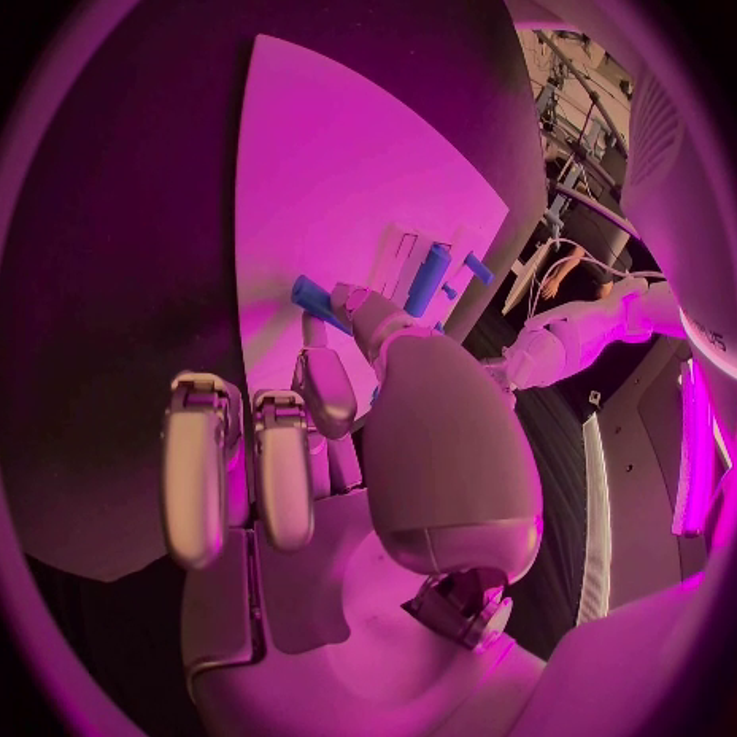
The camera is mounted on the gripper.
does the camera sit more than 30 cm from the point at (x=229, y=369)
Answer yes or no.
No.

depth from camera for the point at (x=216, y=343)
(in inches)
Roughly 4 in.

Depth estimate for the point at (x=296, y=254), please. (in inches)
Roughly 4 in.

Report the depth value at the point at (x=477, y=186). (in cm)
Roughly 18 cm.

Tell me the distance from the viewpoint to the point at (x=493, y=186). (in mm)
Roughly 202 mm.

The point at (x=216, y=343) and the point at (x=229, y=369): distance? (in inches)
Roughly 1 in.

